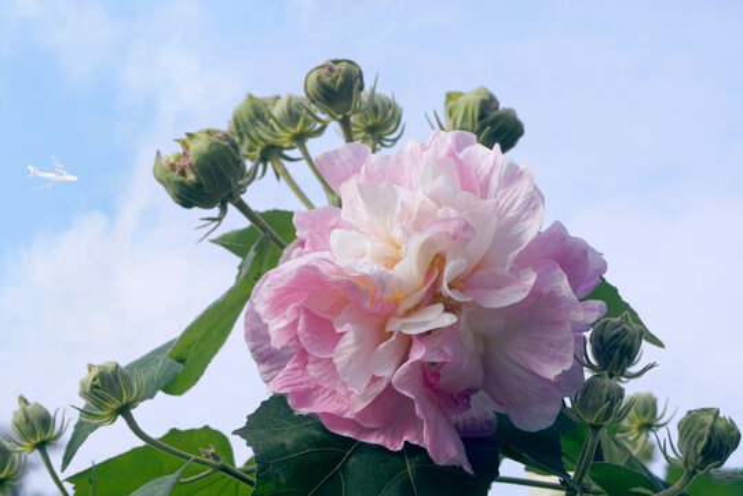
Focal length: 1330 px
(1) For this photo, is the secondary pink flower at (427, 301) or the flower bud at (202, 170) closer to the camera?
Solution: the secondary pink flower
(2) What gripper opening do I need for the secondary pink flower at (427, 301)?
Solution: 0.10m
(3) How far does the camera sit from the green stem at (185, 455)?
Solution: 0.42m
